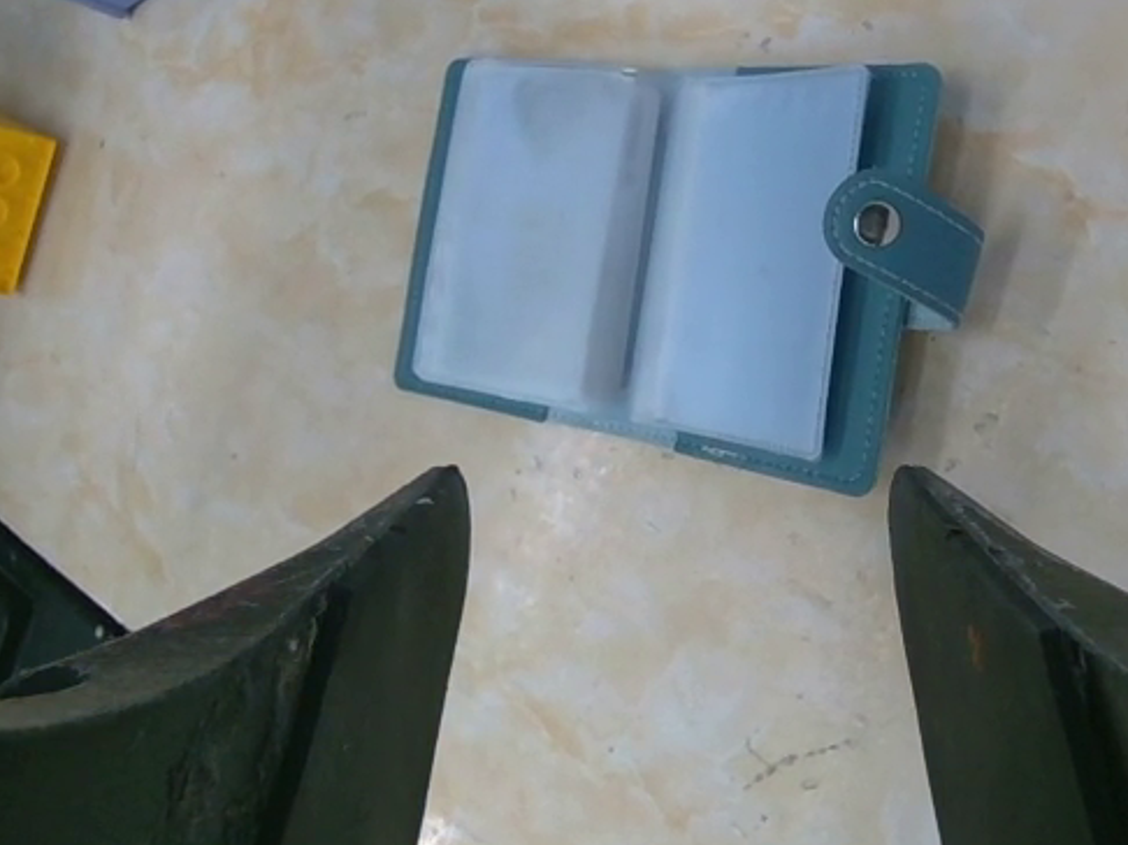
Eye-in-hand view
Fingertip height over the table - 115 mm
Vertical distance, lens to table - 251 mm
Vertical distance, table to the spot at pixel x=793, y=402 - 21 mm
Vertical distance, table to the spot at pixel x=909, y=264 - 40 mm
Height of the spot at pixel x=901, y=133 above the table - 21 mm
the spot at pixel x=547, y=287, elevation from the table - 16 mm
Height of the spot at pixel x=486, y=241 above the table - 16 mm
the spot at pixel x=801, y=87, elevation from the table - 20 mm
